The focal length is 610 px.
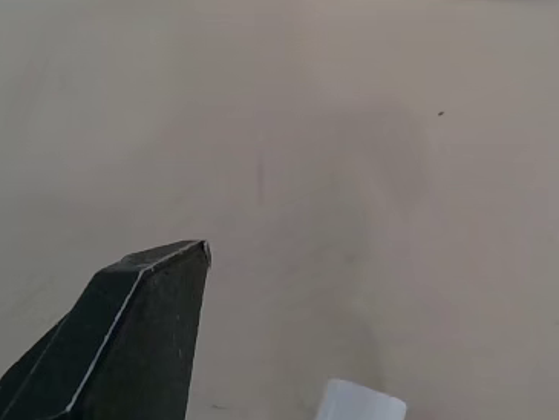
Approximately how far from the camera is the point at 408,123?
22.1 cm

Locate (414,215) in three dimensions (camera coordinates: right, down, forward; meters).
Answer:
(0.045, 0.002, 0.199)

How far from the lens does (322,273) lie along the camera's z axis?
0.19 meters

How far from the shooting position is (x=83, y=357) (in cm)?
6.6

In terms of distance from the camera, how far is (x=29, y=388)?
0.210 feet

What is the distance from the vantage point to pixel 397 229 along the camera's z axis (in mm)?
196

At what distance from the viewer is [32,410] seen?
6.2 cm

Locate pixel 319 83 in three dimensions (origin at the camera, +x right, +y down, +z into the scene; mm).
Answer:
(15, -48, 230)

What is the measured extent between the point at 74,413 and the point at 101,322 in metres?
0.01

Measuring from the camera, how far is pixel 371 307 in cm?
17.9

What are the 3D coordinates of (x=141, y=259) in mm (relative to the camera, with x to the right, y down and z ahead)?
(-19, 7, 87)

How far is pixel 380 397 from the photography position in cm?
15.0

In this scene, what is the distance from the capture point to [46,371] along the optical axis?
65mm
